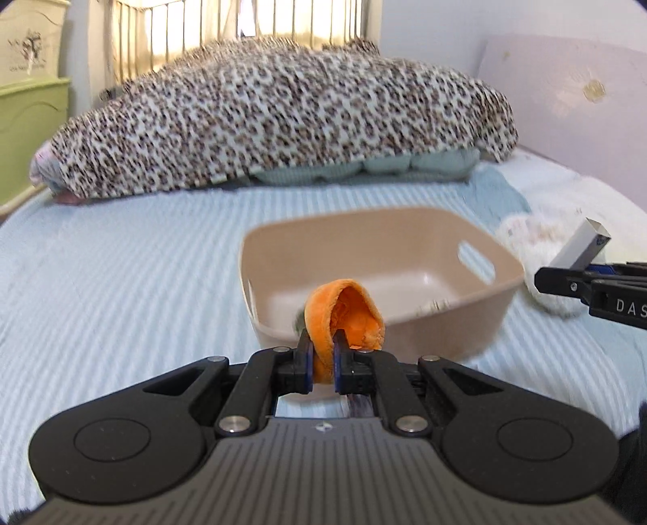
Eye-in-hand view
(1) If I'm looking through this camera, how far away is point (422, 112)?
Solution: 0.696 meters
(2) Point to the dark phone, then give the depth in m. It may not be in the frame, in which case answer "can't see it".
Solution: can't see it
